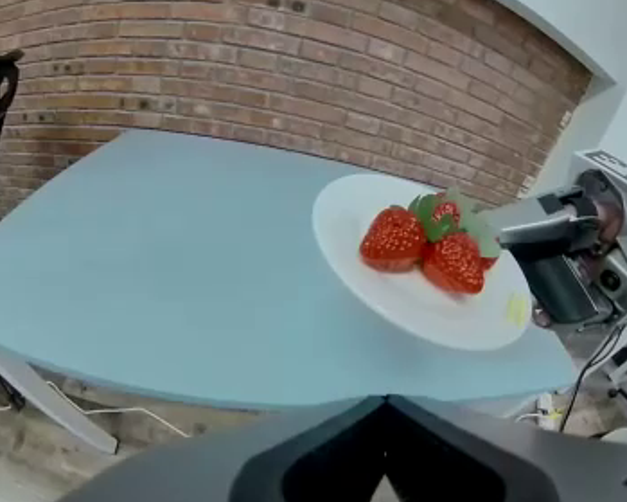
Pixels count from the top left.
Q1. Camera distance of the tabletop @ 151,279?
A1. About 39.7 cm.

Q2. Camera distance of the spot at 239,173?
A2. About 69.6 cm.

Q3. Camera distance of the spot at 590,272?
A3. About 13.6 cm.

